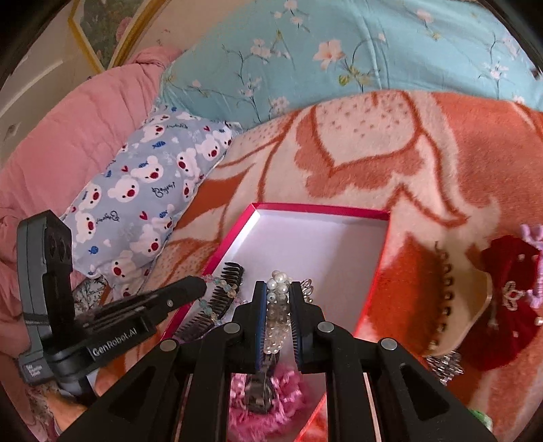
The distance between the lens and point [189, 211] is 47.3 centimeters.
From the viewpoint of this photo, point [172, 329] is 23.5 centimeters away.
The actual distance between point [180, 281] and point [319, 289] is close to 13.8 centimeters.
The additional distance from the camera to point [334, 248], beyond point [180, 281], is 7.6 centimeters.
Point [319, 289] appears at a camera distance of 21.4 centimeters.
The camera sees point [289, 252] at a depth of 26.5 centimeters.
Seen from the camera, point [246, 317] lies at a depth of 8.6 centimeters.
